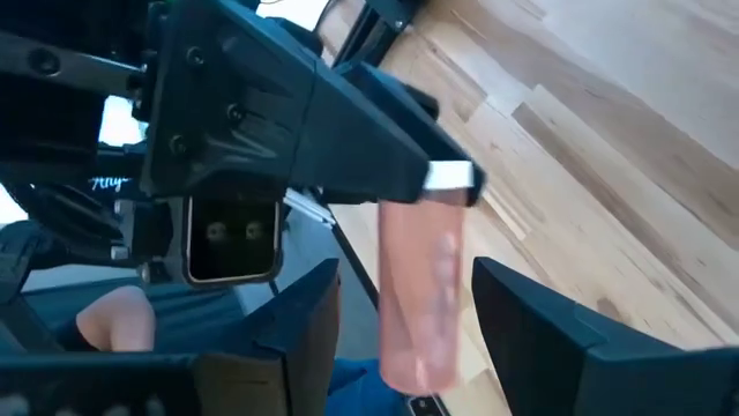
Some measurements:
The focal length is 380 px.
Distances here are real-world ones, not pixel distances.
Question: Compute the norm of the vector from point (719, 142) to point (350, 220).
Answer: About 45.0 centimetres

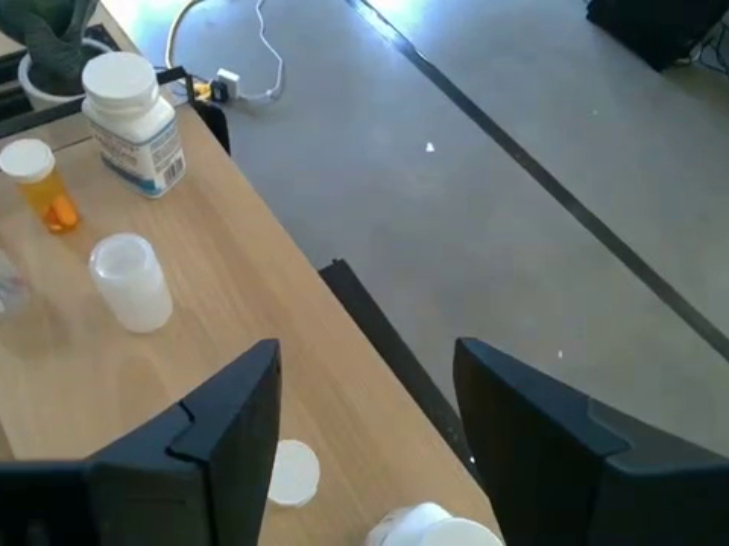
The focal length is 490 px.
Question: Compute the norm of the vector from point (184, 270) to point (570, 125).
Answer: About 203.0 centimetres

